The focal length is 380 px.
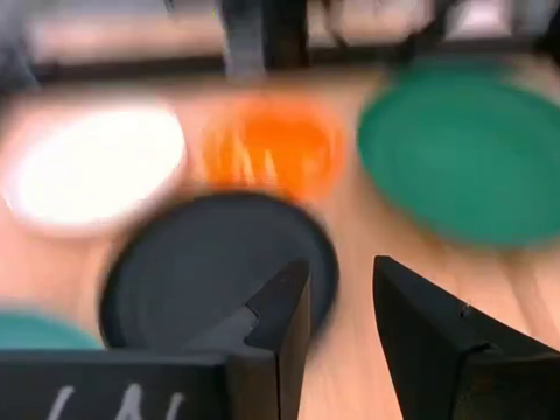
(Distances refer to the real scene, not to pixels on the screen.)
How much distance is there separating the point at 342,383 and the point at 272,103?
0.345m

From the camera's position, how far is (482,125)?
1.400ft

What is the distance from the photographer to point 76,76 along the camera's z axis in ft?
1.753

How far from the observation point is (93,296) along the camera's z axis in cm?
34.4

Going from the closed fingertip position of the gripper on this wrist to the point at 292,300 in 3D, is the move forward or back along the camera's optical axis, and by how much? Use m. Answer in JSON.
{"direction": "back", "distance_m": 0.032}

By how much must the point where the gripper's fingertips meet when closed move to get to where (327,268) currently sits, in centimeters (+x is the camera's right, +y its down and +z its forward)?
(2.3, 3.1, 21.6)

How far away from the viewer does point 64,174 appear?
430mm

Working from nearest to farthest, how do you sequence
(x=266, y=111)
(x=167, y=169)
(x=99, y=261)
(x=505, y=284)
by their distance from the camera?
(x=505, y=284)
(x=99, y=261)
(x=167, y=169)
(x=266, y=111)

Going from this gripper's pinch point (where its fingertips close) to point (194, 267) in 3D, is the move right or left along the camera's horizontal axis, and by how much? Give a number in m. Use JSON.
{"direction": "left", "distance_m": 0.095}

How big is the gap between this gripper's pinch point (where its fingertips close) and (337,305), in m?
0.224

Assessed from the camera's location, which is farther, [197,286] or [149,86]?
[149,86]

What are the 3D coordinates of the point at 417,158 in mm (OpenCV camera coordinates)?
(152, -58, 409)

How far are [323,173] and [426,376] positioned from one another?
35.3 cm

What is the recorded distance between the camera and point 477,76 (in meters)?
0.438

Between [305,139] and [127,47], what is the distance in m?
0.330

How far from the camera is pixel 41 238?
1.266 ft

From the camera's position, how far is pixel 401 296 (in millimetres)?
79

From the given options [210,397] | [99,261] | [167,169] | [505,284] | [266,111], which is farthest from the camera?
[266,111]

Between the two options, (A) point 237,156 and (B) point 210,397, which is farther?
(A) point 237,156

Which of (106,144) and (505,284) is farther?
(106,144)

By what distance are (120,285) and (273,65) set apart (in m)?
0.347

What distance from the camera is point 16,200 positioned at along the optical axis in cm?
40.3

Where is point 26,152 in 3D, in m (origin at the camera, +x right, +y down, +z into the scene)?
(-0.293, -0.067, 0.458)

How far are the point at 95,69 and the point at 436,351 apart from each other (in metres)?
0.597

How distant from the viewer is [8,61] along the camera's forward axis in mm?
560

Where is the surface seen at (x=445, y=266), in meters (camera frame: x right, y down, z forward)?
(0.151, 0.052, 0.335)

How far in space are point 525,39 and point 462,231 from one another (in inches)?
14.55
